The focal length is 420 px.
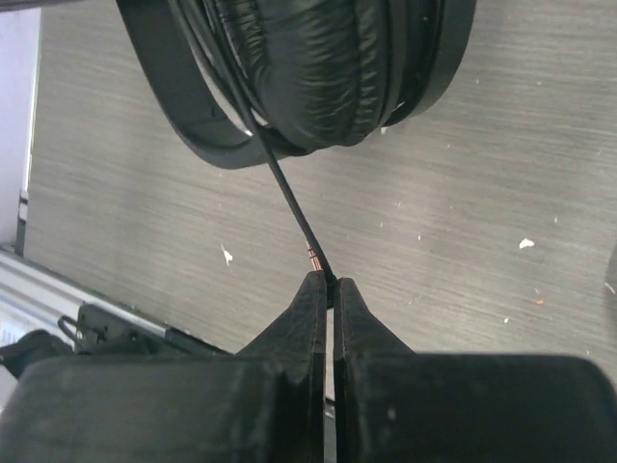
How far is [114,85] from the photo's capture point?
485 mm

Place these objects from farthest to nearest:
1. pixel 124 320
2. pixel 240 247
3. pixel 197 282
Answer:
pixel 124 320 → pixel 197 282 → pixel 240 247

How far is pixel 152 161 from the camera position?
0.47 m

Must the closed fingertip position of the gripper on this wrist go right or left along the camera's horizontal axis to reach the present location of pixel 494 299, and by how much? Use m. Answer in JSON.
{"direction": "right", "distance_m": 0.141}

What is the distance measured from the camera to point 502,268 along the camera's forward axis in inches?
12.52

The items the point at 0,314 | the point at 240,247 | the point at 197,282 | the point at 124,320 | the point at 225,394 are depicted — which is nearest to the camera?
the point at 225,394

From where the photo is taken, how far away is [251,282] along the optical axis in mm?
425

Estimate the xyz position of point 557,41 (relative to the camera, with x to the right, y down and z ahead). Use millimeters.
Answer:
(181, -138, 289)

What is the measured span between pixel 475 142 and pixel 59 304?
0.54 meters

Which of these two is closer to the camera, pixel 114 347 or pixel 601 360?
pixel 601 360

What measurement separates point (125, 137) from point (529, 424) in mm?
520

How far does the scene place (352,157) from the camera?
36.6 centimetres

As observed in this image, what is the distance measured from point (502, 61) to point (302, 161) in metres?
0.18

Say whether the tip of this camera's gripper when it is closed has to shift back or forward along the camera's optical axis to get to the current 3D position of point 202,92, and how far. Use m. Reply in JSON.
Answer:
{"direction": "forward", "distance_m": 0.040}

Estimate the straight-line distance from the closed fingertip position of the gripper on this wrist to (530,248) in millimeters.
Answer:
227

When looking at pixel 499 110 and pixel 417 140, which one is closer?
pixel 499 110

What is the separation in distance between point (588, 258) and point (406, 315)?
148mm

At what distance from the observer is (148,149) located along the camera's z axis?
0.47 metres

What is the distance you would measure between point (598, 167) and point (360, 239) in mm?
191

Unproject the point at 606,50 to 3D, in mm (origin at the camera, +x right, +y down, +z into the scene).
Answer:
(209, -127, 276)

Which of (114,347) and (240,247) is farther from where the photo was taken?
(114,347)

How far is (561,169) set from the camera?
0.29m

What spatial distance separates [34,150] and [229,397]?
2.090 feet

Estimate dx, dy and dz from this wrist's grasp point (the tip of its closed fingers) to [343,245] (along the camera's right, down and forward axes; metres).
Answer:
(0.024, -0.007, 0.228)

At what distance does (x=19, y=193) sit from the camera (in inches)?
25.26

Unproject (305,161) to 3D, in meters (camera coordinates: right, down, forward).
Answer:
(-0.002, -0.064, 0.388)

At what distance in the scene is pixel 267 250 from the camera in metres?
0.41
